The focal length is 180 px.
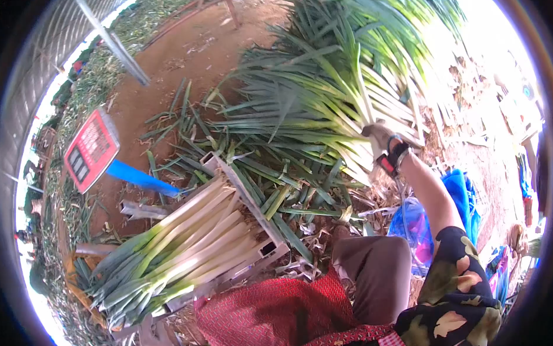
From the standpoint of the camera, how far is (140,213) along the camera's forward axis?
401 mm

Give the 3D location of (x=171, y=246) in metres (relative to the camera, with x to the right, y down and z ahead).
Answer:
(-0.335, 0.236, 0.472)

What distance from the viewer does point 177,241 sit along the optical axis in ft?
1.573

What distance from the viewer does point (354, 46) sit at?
0.499m

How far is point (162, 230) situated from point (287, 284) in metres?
0.459

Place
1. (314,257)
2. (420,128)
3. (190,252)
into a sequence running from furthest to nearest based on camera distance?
(314,257) > (420,128) > (190,252)

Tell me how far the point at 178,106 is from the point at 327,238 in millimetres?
1297

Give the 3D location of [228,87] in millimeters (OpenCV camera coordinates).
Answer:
(-317, -567, 1083)

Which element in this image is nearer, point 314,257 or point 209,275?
point 209,275

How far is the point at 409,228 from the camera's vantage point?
484 mm

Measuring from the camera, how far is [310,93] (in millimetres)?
686

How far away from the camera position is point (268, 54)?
81.6cm

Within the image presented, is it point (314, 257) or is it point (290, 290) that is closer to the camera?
point (290, 290)

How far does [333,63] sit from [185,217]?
745 millimetres

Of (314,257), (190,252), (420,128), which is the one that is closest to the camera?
(190,252)

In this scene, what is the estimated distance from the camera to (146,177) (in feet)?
1.973

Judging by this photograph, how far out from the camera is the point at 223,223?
1.609ft

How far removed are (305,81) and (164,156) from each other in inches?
37.23

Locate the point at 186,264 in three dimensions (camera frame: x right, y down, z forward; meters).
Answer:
(-0.258, 0.263, 0.424)

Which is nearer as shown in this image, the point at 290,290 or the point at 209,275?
the point at 209,275

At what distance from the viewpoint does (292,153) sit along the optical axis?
863mm

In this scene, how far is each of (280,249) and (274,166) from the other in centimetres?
43.3

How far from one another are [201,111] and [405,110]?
1.147 meters
